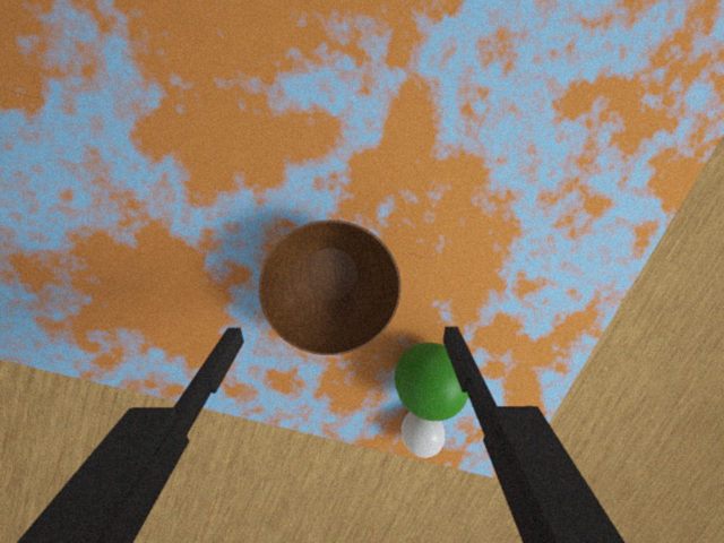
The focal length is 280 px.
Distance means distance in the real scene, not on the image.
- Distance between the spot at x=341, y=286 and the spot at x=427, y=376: 10.5 cm
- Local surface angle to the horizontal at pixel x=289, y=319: 69 degrees
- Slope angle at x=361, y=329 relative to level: 72 degrees
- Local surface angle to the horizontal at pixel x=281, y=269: 60 degrees
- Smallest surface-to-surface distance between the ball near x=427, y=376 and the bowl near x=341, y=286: 4.5 cm
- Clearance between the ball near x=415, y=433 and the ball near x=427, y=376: 1.4 cm
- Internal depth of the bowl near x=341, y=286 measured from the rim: 5.1 cm
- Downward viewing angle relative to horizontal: 75 degrees
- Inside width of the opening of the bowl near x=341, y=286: 9.9 cm
